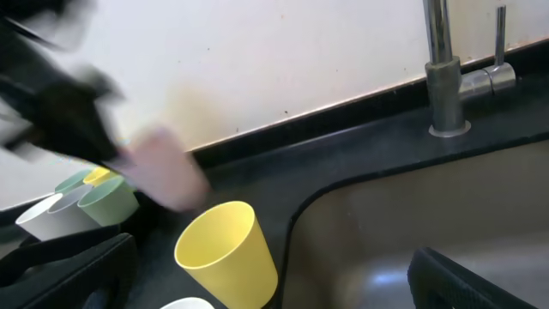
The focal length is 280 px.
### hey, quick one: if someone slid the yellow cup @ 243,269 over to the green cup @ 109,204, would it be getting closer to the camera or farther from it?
farther

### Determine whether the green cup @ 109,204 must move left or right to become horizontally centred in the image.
right

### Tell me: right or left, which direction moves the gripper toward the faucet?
right

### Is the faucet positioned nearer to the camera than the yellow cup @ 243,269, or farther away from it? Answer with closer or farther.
farther

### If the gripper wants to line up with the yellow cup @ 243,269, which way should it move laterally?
left

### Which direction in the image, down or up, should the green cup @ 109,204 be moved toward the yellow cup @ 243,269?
down

